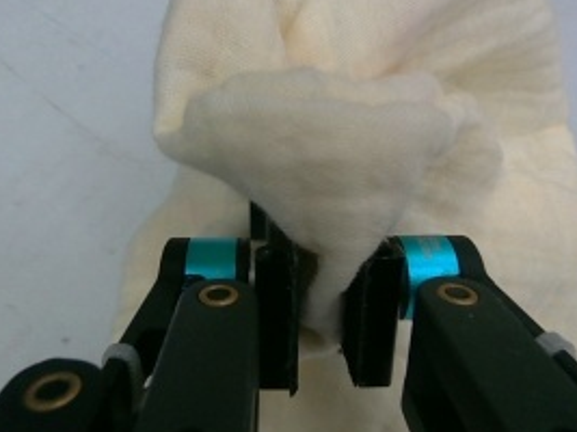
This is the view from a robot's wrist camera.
Estimate, in the real 3D scene, the distance from the spot at pixel [104, 227] to the spot at pixel [78, 402]. (in centimetres) Leave out the unit.

13.6

Is the camera closer to the spot at pixel [279, 91] than to the spot at pixel [76, 236]?

Yes

Estimate the real-world distance between the spot at pixel [329, 111] and the spot at pixel [279, 91]. (in centimetres) Leave out the unit.

0.9

What is the depth value of the spot at pixel [78, 402]? (in centimetres) Leave out the unit.

5.3

Work out how far the spot at pixel [7, 351] is from the camera's viewpoint. (in centimetres) Leave out the unit.

16.0

